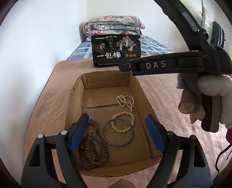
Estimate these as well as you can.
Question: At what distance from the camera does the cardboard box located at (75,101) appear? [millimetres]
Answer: 211 mm

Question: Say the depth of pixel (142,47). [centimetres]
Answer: 72.9 cm

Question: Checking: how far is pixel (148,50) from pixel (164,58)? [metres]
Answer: 0.716 m

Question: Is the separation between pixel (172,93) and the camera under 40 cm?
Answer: yes

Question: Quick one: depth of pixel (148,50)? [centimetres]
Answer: 66.8 cm

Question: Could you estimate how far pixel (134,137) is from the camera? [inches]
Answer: 7.2 in

